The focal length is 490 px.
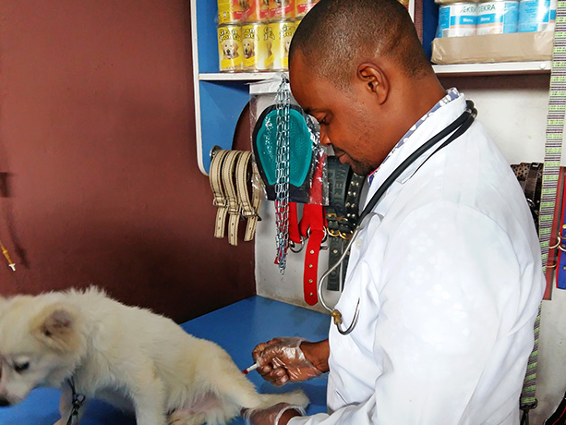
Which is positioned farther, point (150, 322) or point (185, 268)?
point (185, 268)

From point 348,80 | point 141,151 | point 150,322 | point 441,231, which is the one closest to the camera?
point 441,231

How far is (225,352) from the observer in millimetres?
1269

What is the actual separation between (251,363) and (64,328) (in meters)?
0.54

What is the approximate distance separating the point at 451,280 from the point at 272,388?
33.3 inches

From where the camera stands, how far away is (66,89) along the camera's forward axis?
1260 millimetres

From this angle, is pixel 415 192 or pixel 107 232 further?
pixel 107 232

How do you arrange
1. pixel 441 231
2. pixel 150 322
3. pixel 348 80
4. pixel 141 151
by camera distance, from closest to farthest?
pixel 441 231
pixel 348 80
pixel 150 322
pixel 141 151

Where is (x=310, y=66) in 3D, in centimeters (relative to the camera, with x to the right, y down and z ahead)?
(4, -20, 67)

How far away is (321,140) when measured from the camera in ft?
2.48

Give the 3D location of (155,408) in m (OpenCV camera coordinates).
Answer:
(-0.28, 0.42, 1.04)

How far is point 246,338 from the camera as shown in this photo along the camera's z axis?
1517 mm

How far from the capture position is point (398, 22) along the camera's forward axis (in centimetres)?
66

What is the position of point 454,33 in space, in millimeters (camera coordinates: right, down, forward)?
(351, -365, 1025)

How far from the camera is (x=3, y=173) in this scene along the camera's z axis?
46.0 inches

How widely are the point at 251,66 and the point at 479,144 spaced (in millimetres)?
907

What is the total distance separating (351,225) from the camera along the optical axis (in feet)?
4.22

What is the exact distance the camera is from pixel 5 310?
3.26 feet

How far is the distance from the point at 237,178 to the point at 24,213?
22.8 inches

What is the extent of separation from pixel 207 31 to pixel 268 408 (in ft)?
3.50

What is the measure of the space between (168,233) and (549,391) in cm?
119

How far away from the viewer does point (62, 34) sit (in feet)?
4.05

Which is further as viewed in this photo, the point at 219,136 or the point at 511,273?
the point at 219,136
